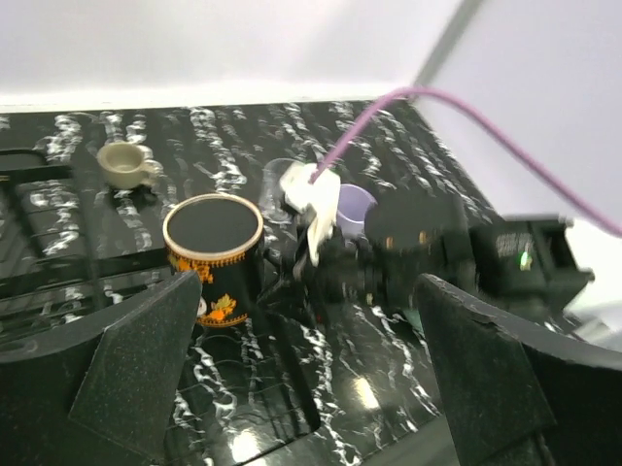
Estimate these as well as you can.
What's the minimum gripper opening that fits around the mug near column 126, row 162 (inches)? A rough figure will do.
~3 inches
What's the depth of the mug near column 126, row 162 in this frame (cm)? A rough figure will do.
~62 centimetres
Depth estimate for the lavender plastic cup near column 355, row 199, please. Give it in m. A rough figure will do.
~0.64 metres
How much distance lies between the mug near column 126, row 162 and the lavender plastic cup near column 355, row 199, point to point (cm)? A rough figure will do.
~38 centimetres
